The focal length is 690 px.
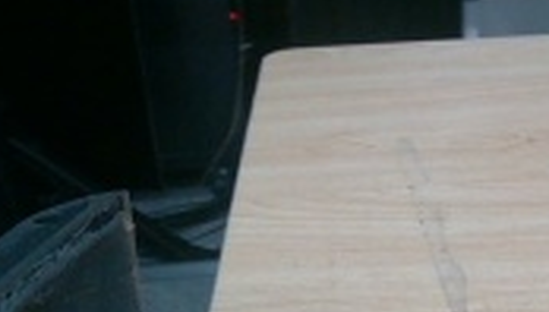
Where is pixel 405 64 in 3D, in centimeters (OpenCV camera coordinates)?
(8.1, -5.6, 41.8)

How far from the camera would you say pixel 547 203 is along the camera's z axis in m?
0.251

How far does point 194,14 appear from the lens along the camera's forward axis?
1.215 m

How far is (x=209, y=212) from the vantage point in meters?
1.315

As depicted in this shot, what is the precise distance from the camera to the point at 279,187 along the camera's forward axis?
0.289 metres

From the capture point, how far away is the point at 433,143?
311 millimetres

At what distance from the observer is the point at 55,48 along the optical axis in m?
1.243

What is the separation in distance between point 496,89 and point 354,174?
0.402 ft

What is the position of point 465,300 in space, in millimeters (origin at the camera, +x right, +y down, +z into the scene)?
(59, 45, 204)

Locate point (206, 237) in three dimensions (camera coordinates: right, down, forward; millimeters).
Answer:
(-118, 151, 1286)

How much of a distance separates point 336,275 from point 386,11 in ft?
3.474

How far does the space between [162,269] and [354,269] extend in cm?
104.1

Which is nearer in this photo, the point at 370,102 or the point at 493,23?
the point at 370,102

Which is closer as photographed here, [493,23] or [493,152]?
[493,152]

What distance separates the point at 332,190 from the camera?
0.917 ft

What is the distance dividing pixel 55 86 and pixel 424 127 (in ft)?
3.441

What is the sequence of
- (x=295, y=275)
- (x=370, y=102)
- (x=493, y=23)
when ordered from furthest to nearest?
(x=493, y=23)
(x=370, y=102)
(x=295, y=275)

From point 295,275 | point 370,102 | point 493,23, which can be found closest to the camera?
point 295,275

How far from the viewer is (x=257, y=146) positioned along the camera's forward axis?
0.329 m

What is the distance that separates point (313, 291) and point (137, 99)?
3.591 ft

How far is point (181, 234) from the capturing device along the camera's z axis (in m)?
1.292

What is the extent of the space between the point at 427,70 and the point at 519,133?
0.338ft
